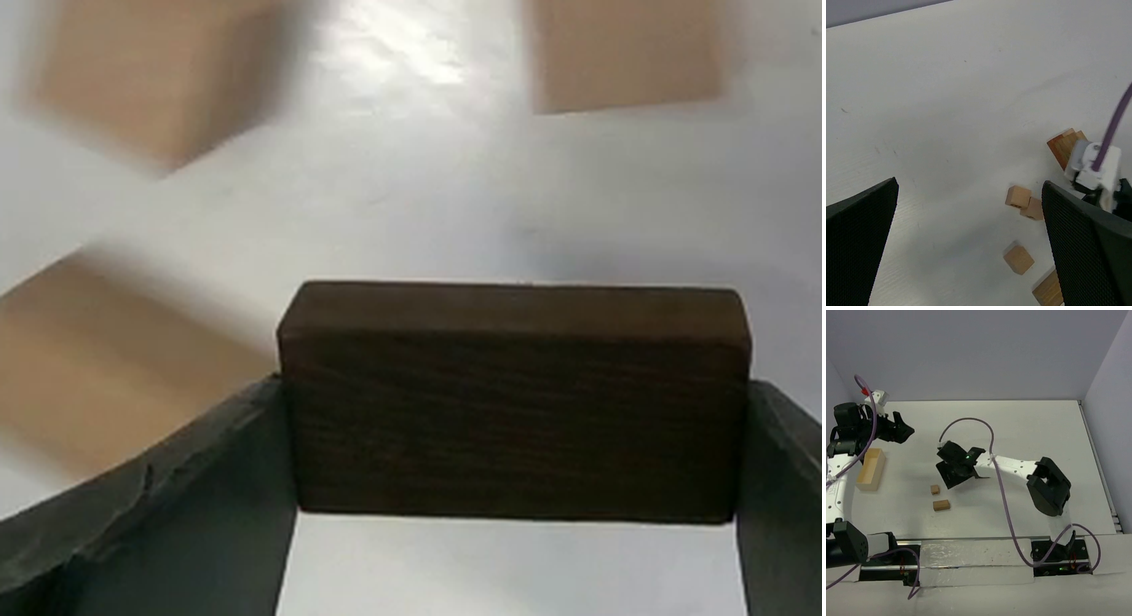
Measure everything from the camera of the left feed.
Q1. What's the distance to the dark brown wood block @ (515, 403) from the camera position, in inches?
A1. About 5.2in.

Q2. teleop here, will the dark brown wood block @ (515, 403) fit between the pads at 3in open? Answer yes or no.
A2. Yes.

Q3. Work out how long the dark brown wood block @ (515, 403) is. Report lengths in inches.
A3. About 2.3in.

